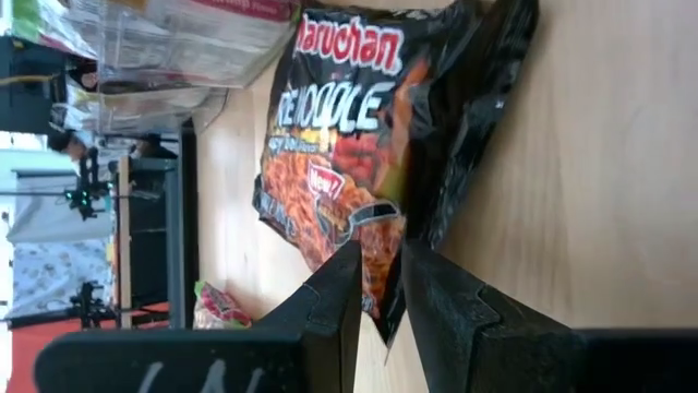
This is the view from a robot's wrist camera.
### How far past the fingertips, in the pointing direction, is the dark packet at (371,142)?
About 0.026m.

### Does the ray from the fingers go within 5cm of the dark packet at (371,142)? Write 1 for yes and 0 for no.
1

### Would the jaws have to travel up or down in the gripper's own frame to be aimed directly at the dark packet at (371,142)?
Up.

